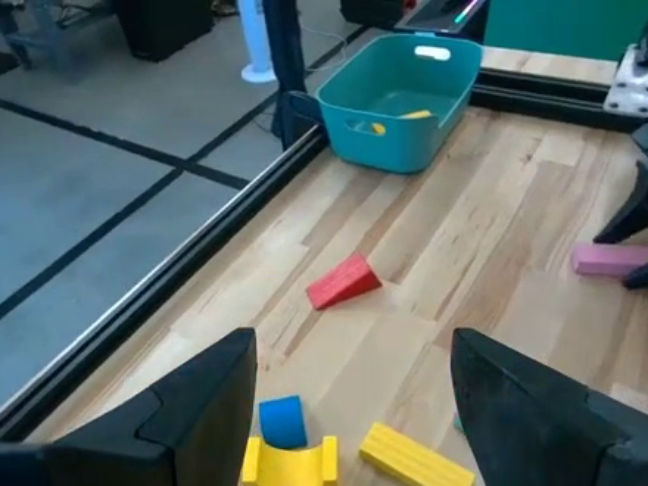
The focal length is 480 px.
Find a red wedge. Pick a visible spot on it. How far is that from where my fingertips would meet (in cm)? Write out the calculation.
Where the fingertips would meet: at (359, 352), depth ≈ 11.0 cm
Red wedge: at (343, 283), depth ≈ 42.3 cm
Forward = object depth - fingertip depth = 42.3 - 11.0 = 31.3 cm
Right of the fingertips ≈ 1.5 cm
Down from the fingertips ≈ -0.7 cm
Distance = sqrt(forward^2 + right^2 + down^2) = sqrt(31.3^2 + 1.5^2 + (-0.7)^2) = 31.3 cm
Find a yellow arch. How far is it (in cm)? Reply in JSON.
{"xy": [289, 464], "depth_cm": 31.9}
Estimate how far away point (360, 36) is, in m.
2.965
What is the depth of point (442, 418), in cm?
34.2
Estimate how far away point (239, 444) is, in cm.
9.0
